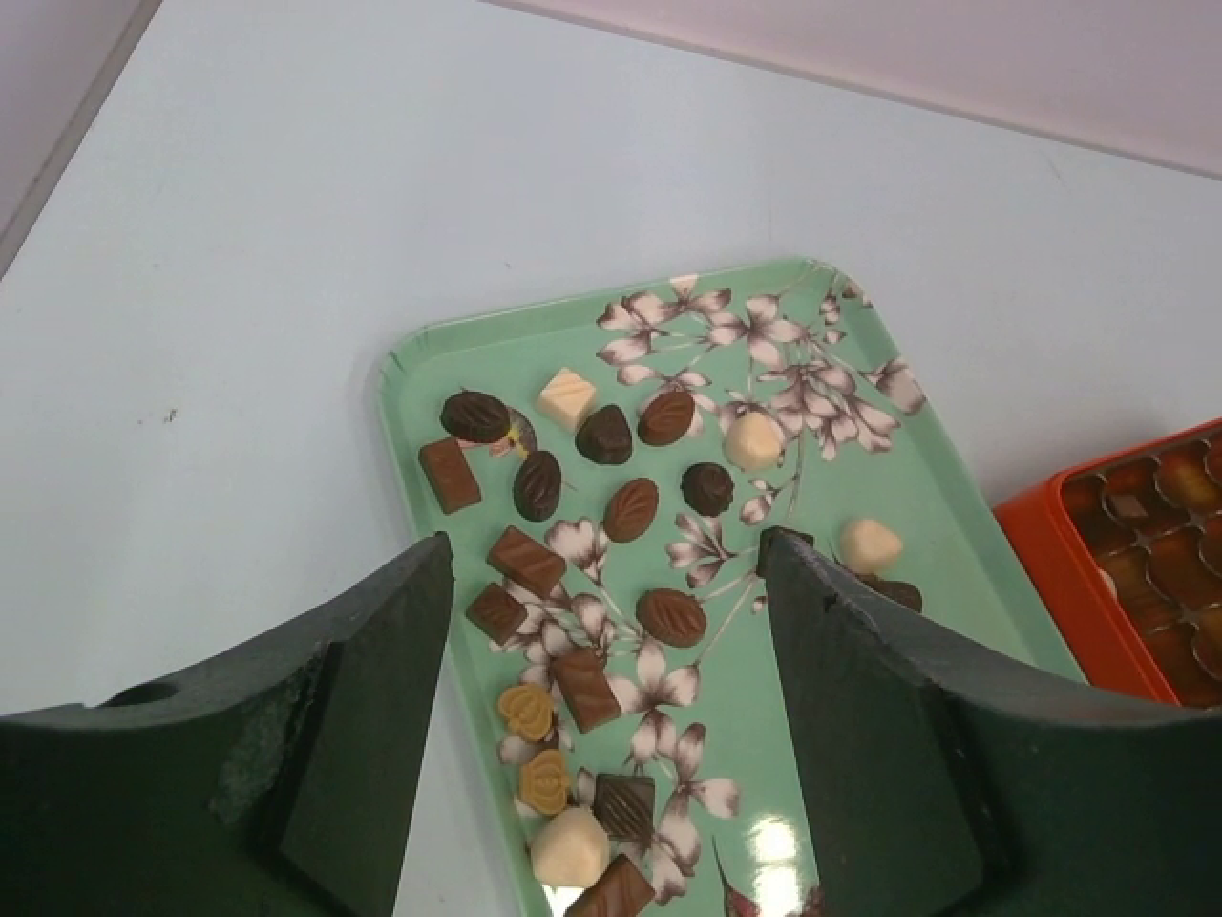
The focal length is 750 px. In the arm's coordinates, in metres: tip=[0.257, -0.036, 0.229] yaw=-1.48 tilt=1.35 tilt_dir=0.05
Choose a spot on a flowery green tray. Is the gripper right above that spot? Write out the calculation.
Flowery green tray: pixel (783, 339)
Spot straight below the gripper: (530, 710)
Offset right in the picture ≈ 0.148 m
Offset up in the picture ≈ 0.226 m
Picture right, in the arm's axes = (cos(yaw), sin(yaw)) = (cos(-1.48), sin(-1.48)) = (0.091, -0.996)
Picture up, in the arm's axes = (-sin(yaw), cos(yaw)) = (0.996, 0.091)
Move = offset right × picture right + offset up × picture up = 0.148 × (0.091, -0.996) + 0.226 × (0.996, 0.091) = (0.239, -0.127) m
Target = tip + move = (0.257, -0.036) + (0.239, -0.127) = (0.496, -0.163) m
Length of the move = √(0.239² + (-0.127)²) = 0.271 m
Lined up (within 0.02 m)? 0.271 ≥ 0.02, so no
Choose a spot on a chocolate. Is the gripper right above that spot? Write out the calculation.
Chocolate: pixel (604, 438)
Spot straight below the gripper: (530, 710)
Offset right in the picture ≈ 0.033 m
Offset up in the picture ≈ 0.137 m
Picture right, in the arm's axes = (cos(yaw), sin(yaw)) = (cos(-1.48), sin(-1.48)) = (0.091, -0.996)
Picture up, in the arm's axes = (-sin(yaw), cos(yaw)) = (0.996, 0.091)
Move = offset right × picture right + offset up × picture up = 0.033 × (0.091, -0.996) + 0.137 × (0.996, 0.091) = (0.139, -0.020) m
Target = tip + move = (0.257, -0.036) + (0.139, -0.020) = (0.396, -0.056) m
Length of the move = √(0.139² + (-0.020)²) = 0.140 m
Lined up (within 0.02 m)? 0.140 ≥ 0.02, so no
